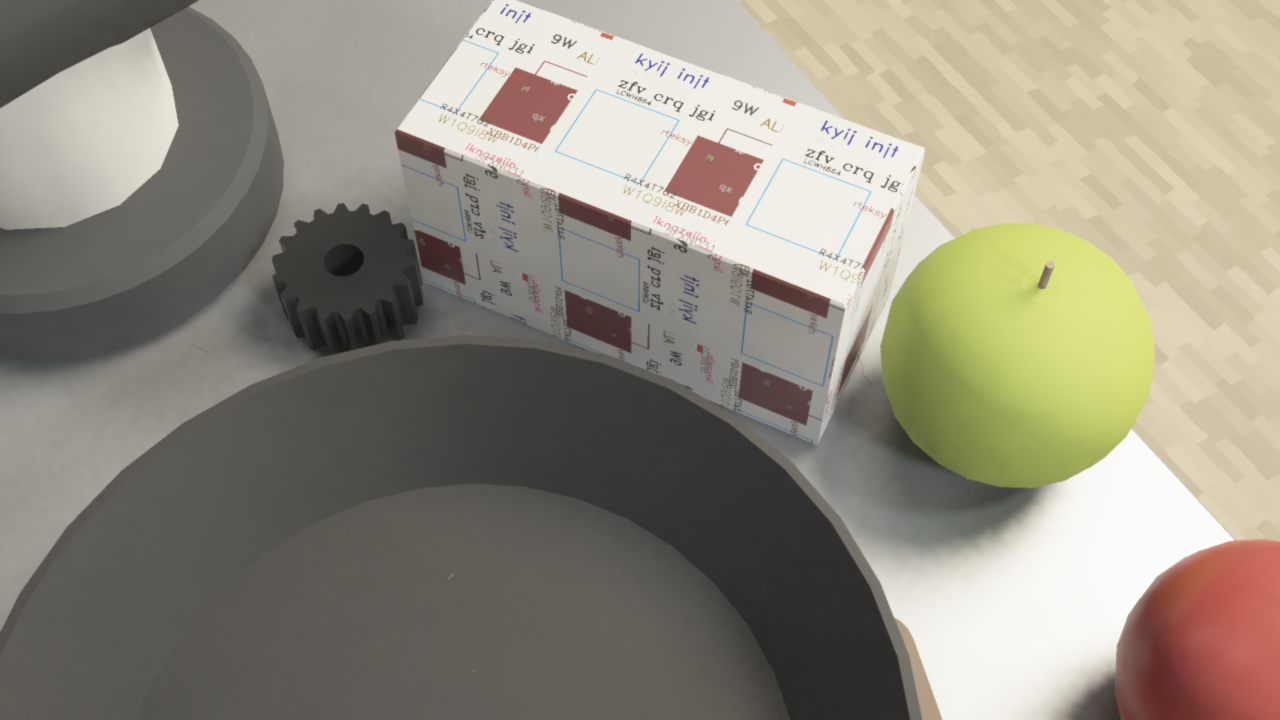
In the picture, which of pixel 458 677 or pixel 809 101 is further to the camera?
pixel 809 101

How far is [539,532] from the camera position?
0.460 m

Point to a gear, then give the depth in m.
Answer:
[348,279], 0.488 m

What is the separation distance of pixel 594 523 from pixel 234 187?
15.8 centimetres

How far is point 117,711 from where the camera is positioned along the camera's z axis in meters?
0.425

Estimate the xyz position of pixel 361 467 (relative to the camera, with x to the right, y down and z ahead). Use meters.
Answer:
(-0.083, 0.032, 0.460)

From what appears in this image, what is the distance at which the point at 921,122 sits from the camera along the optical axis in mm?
1655

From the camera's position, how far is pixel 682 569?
1.488 ft

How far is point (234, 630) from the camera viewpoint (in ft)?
1.455

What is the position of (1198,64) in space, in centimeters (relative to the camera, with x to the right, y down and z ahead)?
(61.3, -32.4, 170.0)

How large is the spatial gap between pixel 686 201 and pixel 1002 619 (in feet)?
0.501

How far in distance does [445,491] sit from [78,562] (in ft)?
0.349

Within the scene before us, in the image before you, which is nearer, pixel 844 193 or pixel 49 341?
pixel 844 193

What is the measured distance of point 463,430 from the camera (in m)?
0.460

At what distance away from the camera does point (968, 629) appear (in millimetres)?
450

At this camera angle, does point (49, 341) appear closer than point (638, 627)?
No

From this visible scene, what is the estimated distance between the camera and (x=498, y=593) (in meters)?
0.450

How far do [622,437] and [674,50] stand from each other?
0.596 feet
